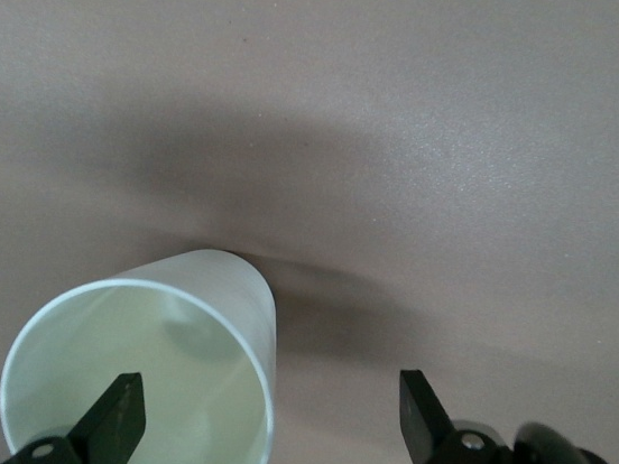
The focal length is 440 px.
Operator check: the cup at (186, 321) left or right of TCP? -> left
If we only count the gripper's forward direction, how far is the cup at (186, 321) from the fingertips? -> roughly 0.033 m
